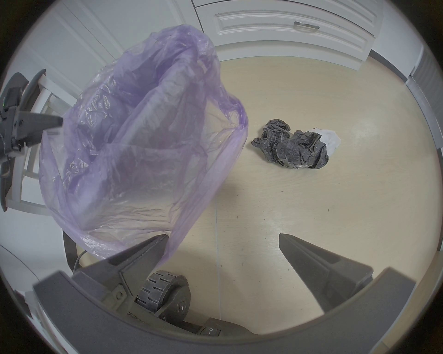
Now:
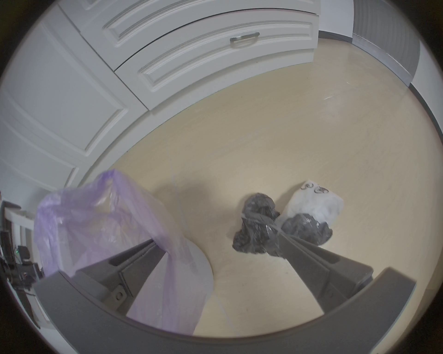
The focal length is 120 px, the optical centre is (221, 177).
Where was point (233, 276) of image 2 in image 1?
[238, 178]
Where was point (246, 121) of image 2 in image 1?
[285, 82]
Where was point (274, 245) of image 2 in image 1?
[283, 144]
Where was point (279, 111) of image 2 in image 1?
[313, 86]
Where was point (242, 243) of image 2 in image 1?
[260, 141]
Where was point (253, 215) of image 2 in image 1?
[274, 126]
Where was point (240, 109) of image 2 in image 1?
[283, 73]
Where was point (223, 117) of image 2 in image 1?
[268, 73]
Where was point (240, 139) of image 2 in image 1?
[276, 90]
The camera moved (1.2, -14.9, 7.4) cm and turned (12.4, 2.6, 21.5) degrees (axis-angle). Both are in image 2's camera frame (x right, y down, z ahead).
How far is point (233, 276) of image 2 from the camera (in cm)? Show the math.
Same point in image 1: (238, 178)
Lens distortion: too large to triangulate
Depth by eye ≈ 19.6 cm
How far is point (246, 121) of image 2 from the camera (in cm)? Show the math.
Same point in image 1: (285, 82)
Lens distortion: too large to triangulate
Depth by eye ≈ 31.6 cm
